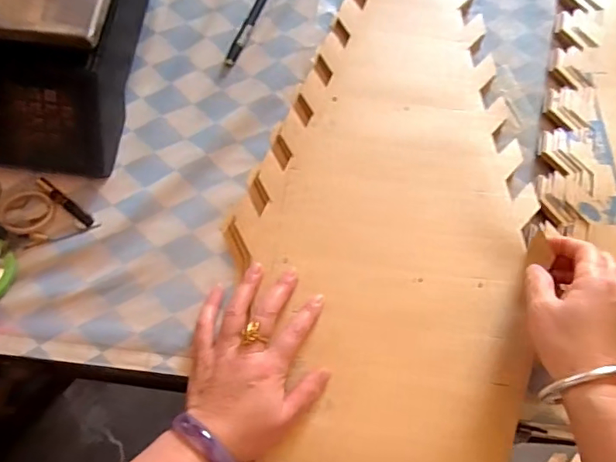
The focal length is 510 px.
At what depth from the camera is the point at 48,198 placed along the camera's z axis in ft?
1.568

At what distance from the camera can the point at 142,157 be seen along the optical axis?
499 millimetres

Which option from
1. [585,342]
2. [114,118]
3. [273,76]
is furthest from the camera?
[273,76]

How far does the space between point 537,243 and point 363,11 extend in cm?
30.8

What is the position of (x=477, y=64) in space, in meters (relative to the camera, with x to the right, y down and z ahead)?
(0.179, -0.175, 0.540)

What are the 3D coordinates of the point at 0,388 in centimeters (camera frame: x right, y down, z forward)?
(-71.8, 36.8, 116.3)

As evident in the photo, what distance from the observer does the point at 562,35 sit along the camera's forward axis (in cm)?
55.7

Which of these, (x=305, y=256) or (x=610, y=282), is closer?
(x=610, y=282)

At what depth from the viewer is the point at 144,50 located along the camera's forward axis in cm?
53.5

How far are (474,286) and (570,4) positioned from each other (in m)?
0.359

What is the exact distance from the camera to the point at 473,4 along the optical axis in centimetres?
57.5

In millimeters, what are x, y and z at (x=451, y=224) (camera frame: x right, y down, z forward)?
(132, -6, 469)

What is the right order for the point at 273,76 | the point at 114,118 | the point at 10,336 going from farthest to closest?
the point at 273,76 → the point at 114,118 → the point at 10,336

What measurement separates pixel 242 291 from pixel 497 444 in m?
0.242

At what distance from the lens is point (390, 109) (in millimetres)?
513

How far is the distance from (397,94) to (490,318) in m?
0.241

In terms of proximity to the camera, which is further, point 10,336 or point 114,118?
point 114,118

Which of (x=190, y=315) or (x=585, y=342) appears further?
(x=190, y=315)

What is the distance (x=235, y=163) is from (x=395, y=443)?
0.292 meters

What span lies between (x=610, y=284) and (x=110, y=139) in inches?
17.42

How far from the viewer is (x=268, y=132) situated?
0.508 metres

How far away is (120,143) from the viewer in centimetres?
50.1

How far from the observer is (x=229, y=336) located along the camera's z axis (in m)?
0.416
